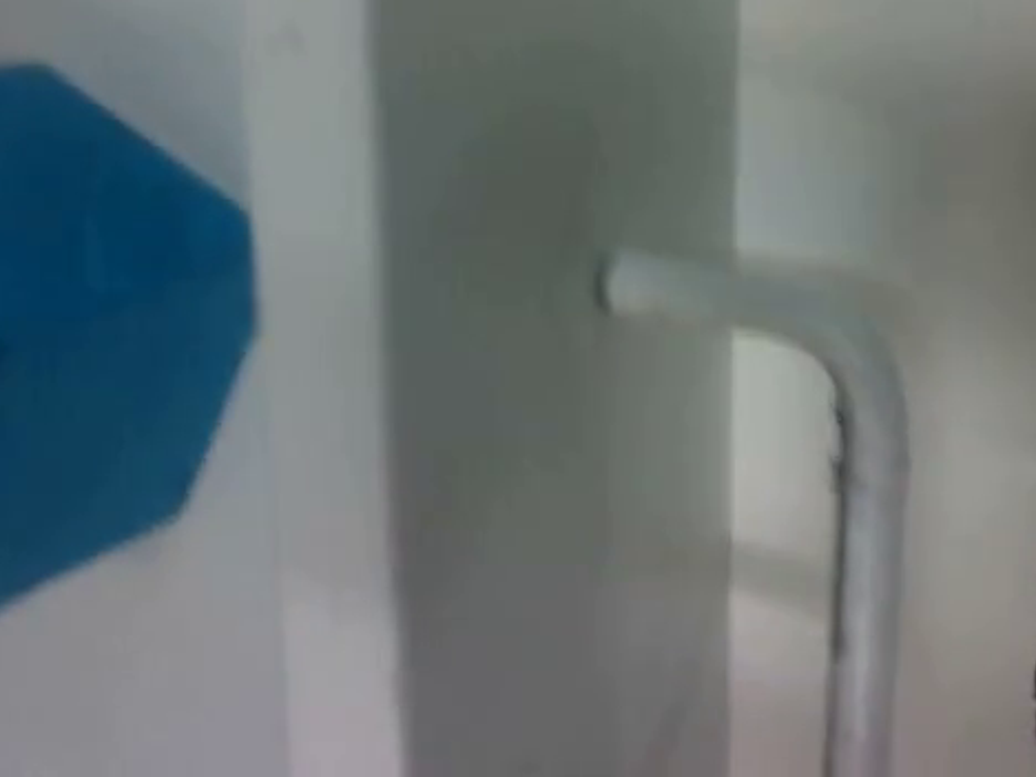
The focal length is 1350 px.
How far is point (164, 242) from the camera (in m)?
0.191
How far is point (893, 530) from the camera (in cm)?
14.5
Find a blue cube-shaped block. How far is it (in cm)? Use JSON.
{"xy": [69, 273], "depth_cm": 17.3}
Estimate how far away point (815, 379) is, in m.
0.161
